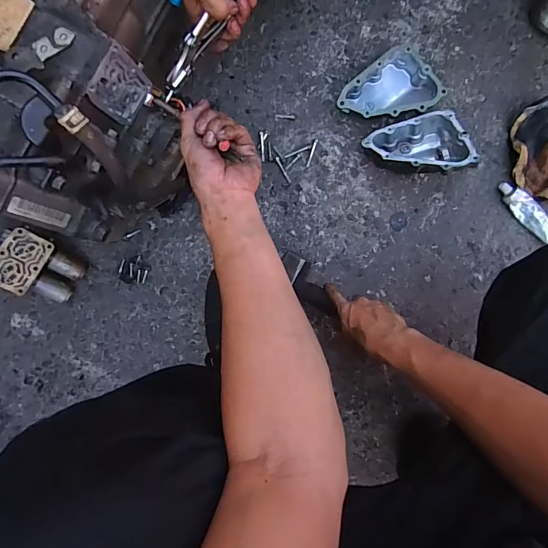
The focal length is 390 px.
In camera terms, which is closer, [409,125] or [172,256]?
[409,125]

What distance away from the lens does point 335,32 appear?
65.9cm

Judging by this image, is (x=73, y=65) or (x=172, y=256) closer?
(x=73, y=65)

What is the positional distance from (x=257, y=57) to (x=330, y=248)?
0.363 metres

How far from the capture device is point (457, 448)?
1.285 feet

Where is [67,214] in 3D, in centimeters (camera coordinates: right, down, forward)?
(-22.2, -6.6, 43.0)

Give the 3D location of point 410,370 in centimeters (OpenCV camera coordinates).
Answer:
(15.5, 10.8, 44.1)

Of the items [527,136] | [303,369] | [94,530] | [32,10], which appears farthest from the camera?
[527,136]

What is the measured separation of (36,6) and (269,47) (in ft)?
1.310

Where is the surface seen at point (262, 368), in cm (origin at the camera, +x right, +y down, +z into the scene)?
(-0.8, 7.4, 31.8)

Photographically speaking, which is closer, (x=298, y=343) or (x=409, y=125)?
(x=298, y=343)

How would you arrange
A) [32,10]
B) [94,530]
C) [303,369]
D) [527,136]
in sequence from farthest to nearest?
[527,136]
[32,10]
[303,369]
[94,530]

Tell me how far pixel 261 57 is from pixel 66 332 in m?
0.601

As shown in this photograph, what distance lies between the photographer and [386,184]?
66.7 centimetres

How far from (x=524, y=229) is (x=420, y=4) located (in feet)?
1.407

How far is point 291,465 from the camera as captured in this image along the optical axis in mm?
279

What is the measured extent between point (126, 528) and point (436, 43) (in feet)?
2.535

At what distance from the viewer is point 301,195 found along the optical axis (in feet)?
2.241

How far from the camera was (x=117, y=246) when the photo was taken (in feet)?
2.325

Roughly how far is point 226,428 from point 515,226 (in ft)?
1.963

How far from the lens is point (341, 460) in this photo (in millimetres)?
302

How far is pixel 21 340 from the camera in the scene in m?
0.722

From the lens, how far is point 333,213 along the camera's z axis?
0.681 m
